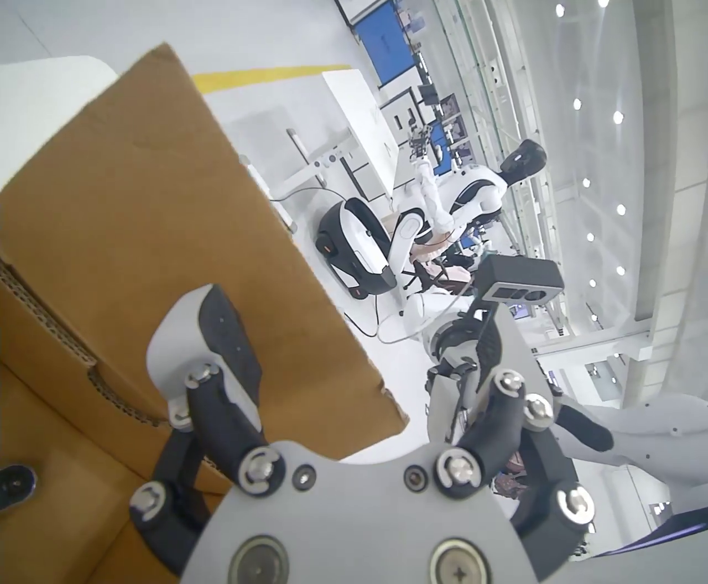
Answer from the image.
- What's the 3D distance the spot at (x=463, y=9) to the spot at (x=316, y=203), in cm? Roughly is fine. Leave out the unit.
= 766
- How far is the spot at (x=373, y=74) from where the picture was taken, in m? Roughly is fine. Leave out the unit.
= 5.80
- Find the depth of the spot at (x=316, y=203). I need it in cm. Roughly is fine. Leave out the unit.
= 199
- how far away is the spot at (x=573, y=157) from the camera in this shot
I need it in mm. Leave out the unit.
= 6918
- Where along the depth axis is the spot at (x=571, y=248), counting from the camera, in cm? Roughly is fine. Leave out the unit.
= 741
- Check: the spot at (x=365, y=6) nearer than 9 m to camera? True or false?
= true
